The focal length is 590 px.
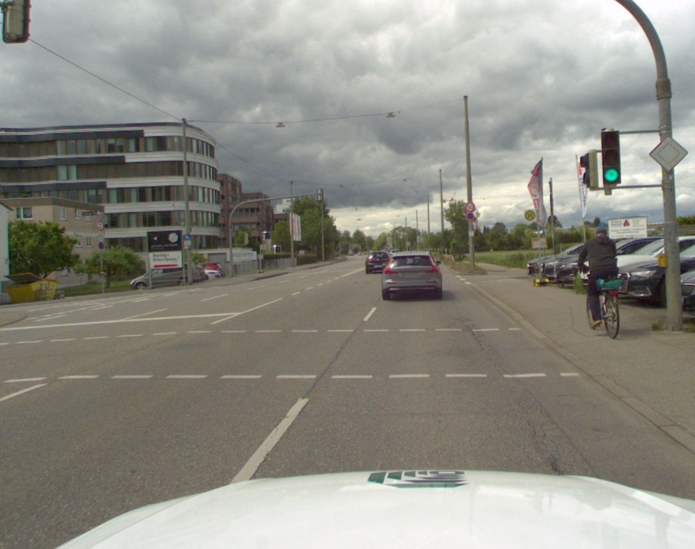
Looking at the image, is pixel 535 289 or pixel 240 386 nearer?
pixel 240 386

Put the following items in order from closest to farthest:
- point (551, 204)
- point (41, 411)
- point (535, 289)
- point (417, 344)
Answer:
point (41, 411)
point (417, 344)
point (535, 289)
point (551, 204)

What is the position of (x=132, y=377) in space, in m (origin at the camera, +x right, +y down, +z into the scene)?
(-2.64, 1.26, 7.83)

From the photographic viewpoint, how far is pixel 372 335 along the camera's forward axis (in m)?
10.9

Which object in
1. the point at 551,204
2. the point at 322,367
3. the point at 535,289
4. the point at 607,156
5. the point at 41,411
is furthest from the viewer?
the point at 551,204

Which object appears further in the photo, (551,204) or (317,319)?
(551,204)

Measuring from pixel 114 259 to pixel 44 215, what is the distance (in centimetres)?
1551

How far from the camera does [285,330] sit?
1195cm

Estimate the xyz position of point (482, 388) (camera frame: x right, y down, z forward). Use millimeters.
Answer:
(1526, 1242, 6453)

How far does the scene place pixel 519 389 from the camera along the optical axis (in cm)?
632

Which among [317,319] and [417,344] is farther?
[317,319]

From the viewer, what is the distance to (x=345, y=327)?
12.1 m

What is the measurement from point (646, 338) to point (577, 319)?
264cm

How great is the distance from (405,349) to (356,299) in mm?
9890

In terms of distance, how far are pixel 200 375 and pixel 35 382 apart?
1.98 m

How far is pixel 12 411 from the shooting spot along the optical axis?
20.7 feet

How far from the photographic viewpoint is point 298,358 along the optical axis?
8743 mm

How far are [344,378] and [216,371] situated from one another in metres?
1.86

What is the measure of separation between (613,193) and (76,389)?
7709 mm

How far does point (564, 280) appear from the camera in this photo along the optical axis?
56.5 feet

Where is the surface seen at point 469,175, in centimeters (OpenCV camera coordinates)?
(759, -596, 3507)

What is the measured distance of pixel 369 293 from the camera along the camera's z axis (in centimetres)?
2157

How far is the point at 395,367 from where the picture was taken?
7.79m
